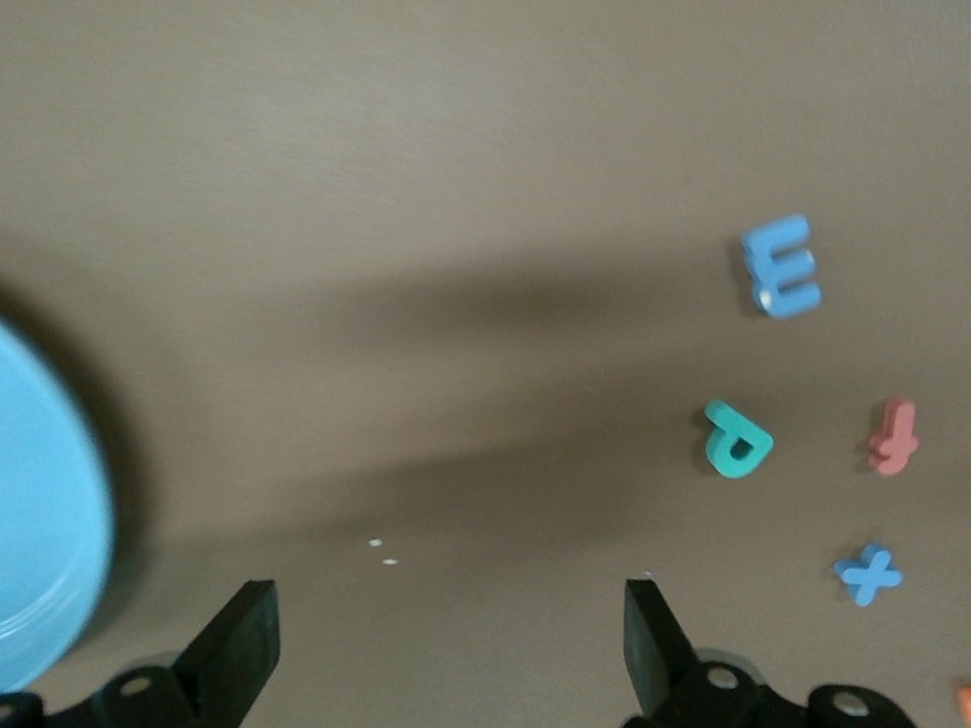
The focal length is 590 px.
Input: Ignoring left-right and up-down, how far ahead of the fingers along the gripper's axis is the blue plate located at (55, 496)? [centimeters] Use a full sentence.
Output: Along where the gripper points, the separation between its tips and the blue plate located at (55, 496) is 6.3cm.
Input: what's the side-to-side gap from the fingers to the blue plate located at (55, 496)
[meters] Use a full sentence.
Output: Relative to the jaws, the side-to-side position of the blue plate located at (55, 496) is 0.159m left.
